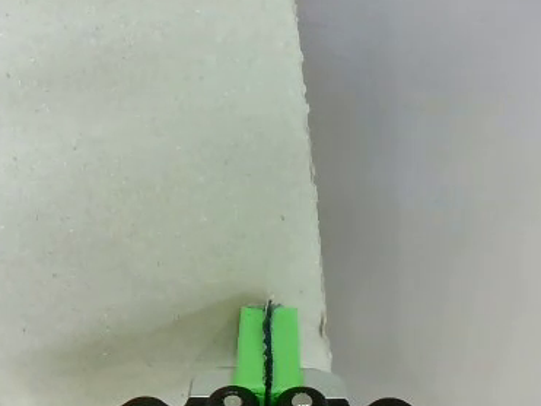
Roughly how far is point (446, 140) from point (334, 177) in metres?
0.053

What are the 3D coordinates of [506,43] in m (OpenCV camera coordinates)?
(0.104, -0.069, 0.210)

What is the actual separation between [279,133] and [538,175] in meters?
0.166

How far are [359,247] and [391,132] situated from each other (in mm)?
54

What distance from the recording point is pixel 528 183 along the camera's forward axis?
0.771 ft

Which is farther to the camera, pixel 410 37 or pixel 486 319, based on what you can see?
pixel 486 319

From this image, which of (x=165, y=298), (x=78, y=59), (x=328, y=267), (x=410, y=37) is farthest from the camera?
(x=328, y=267)

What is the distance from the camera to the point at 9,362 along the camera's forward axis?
0.138 m

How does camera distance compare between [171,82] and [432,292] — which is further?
[432,292]

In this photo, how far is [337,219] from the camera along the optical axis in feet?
0.758

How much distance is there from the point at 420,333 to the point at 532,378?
0.095m

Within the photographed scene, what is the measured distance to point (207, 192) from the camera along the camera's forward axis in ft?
0.430

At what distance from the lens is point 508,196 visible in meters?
0.237

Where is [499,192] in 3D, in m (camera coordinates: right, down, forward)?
(0.109, -0.005, 0.235)

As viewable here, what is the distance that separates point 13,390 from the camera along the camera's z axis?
5.56 inches

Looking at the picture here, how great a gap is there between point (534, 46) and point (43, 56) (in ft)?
0.663

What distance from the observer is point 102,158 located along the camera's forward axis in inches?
4.82

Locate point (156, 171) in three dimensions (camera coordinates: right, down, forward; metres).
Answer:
(-0.028, -0.008, 0.127)

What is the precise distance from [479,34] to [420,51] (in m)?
0.029

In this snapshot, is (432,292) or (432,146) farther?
(432,292)

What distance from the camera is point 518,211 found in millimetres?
240

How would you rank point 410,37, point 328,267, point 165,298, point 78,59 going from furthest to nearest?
point 328,267 → point 410,37 → point 165,298 → point 78,59

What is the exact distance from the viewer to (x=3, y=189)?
0.119m
